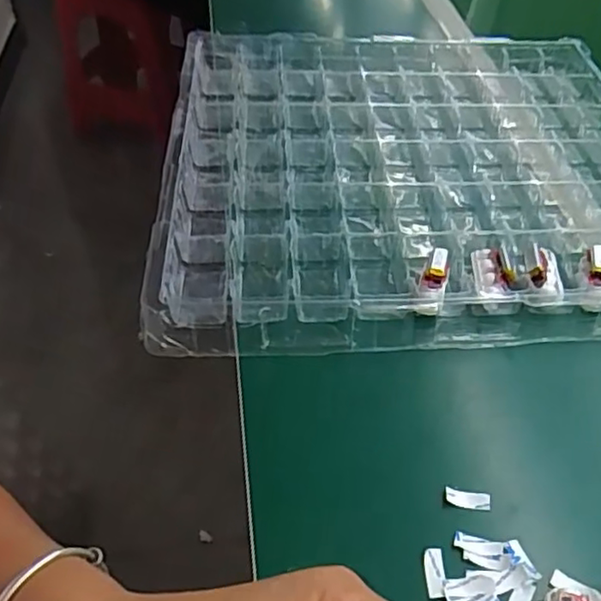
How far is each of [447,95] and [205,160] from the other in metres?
0.283

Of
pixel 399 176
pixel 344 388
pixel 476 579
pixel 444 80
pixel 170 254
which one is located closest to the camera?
pixel 476 579

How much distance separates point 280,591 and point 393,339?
256 mm

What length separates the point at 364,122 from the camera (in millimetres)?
672

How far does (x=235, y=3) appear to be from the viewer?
47.02 inches

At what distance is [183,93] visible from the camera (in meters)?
0.675

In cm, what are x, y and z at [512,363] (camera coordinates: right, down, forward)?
(15.2, 4.5, 43.8)

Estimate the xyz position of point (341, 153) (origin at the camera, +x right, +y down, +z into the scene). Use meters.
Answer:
(0.042, -0.141, 0.630)

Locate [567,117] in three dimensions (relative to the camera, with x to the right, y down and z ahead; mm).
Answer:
(289, -197, 678)

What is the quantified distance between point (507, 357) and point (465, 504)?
0.425ft

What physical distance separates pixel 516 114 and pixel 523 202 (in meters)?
0.147

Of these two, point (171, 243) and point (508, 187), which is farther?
point (508, 187)

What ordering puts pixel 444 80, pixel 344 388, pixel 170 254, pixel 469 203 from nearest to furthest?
pixel 344 388 < pixel 170 254 < pixel 469 203 < pixel 444 80

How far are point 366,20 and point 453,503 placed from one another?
974mm

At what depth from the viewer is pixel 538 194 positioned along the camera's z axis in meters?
0.558

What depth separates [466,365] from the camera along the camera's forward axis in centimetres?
43.8

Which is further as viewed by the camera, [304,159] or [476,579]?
[304,159]

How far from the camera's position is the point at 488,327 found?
45.2 centimetres

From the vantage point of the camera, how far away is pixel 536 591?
0.313 m

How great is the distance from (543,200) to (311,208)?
8.16 inches

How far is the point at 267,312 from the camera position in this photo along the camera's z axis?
1.523 ft

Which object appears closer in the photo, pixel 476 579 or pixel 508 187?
pixel 476 579

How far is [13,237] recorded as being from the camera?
6.004 ft
